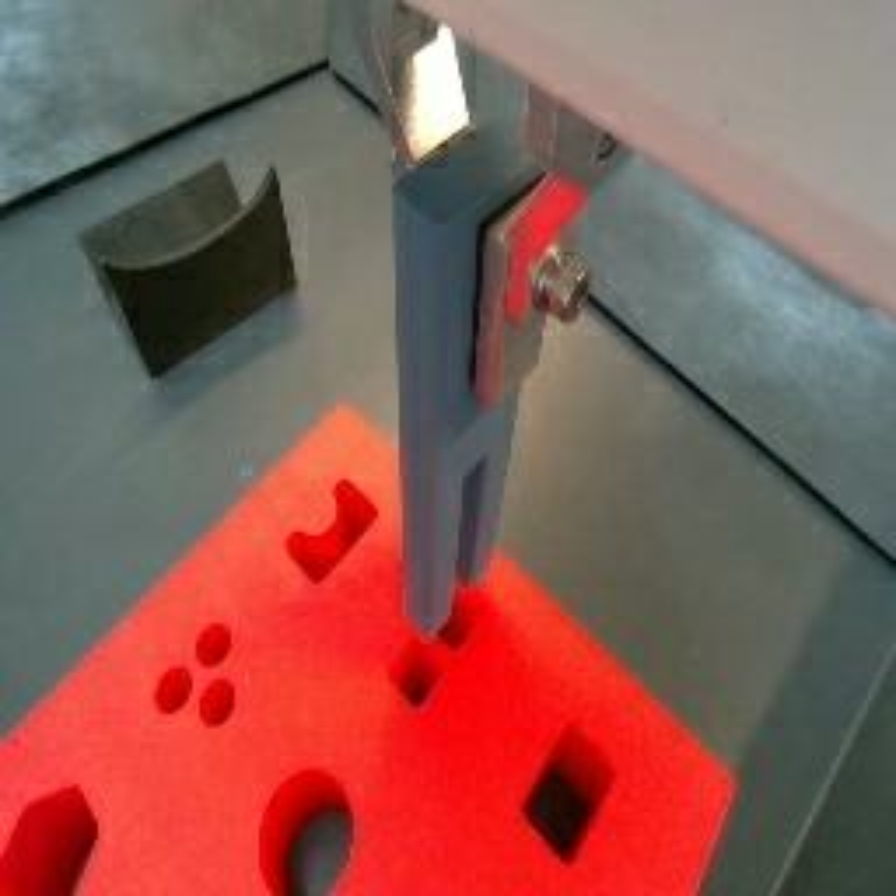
Input: Nudging the fixture so it sits further from the image's vertical centre line means moving it which way, left or right?
Output: Left
Input: Someone directly behind the camera, looking where it looks, wants to face the fixture. Should they turn right or left?
Output: Left
